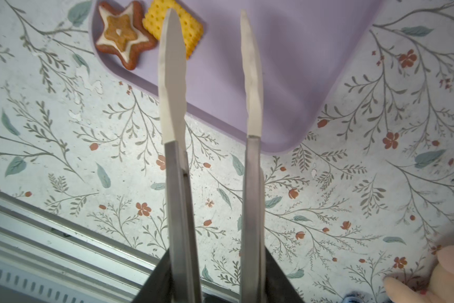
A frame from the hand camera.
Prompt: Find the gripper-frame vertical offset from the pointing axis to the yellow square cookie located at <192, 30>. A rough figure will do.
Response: up 110 millimeters

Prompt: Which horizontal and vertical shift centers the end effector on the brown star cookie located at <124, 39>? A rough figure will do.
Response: left 81 millimeters, up 102 millimeters

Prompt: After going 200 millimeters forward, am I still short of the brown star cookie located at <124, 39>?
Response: no

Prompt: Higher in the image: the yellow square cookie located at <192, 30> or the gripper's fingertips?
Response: the yellow square cookie located at <192, 30>

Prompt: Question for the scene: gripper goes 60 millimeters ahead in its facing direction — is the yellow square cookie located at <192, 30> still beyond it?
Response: yes

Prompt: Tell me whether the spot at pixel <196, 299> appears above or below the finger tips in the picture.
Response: below

